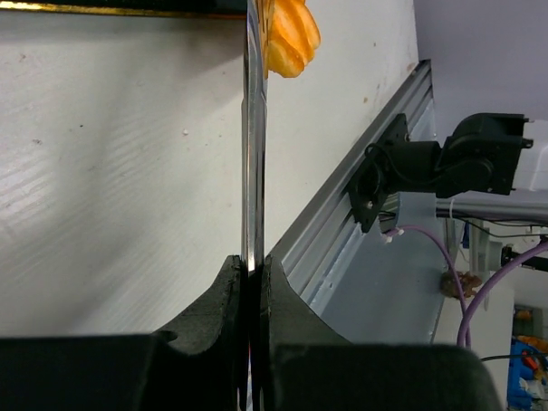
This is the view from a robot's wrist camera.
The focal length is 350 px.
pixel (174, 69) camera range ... 8 in
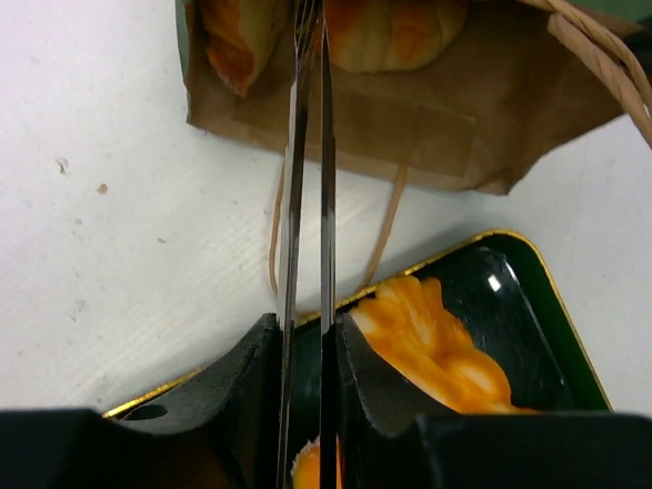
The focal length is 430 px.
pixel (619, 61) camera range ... 5 in
